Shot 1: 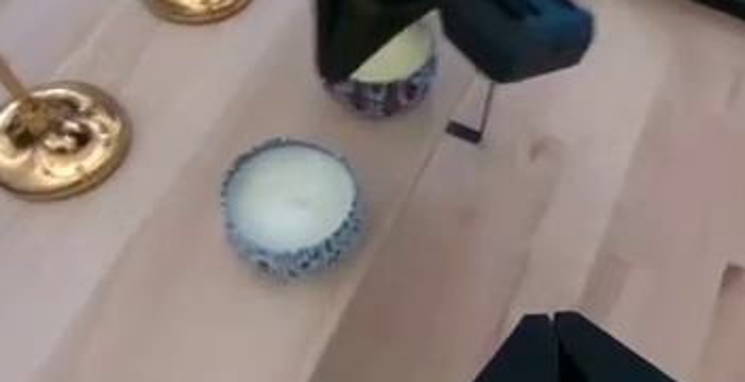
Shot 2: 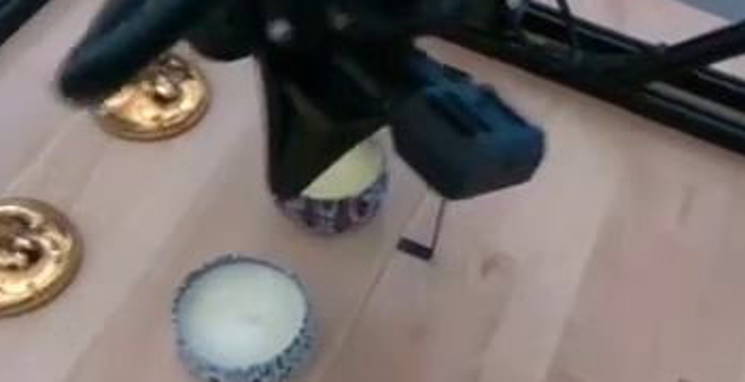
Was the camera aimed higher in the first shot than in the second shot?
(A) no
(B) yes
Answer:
A
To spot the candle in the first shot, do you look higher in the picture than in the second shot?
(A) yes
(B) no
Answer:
A
